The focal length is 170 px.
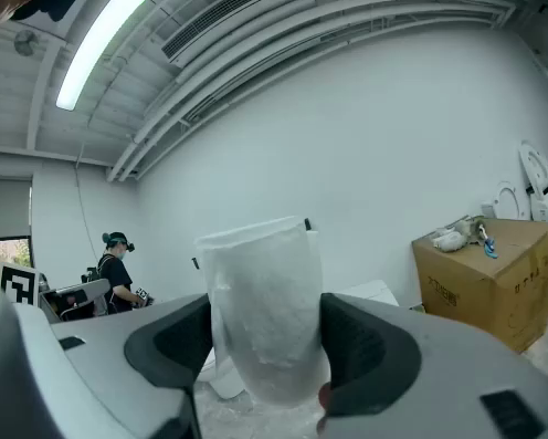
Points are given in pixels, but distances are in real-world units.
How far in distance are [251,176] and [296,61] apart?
4.347 feet

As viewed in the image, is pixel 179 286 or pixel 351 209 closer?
pixel 351 209

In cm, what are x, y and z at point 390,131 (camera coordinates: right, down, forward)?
(101.1, -73.9, 116.5)

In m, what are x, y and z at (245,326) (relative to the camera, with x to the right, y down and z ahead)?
(-0.016, 0.062, 0.087)

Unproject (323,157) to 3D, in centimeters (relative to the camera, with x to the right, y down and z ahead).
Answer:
(43.2, -53.4, 136.8)

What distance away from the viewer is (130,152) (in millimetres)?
1546

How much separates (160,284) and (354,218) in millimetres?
2806

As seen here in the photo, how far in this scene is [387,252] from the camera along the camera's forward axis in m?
1.28

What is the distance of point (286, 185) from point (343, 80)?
1165 millimetres

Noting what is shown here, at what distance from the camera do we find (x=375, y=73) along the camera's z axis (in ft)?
3.67

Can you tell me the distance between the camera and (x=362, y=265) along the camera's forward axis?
1346mm

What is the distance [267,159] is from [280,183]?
25.8cm

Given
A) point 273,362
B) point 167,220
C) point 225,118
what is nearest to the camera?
point 273,362

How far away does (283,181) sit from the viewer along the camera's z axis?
1.50 meters

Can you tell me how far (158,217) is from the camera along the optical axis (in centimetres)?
208.4

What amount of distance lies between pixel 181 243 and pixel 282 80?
224.7 centimetres

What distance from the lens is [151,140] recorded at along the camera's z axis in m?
1.57

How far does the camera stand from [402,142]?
1.15m

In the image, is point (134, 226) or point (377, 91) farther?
point (134, 226)

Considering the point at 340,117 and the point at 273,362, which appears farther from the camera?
the point at 340,117

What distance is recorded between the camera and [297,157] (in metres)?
1.43

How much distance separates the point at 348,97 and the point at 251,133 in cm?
99.5

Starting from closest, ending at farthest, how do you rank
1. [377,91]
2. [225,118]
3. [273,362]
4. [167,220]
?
[273,362]
[377,91]
[225,118]
[167,220]
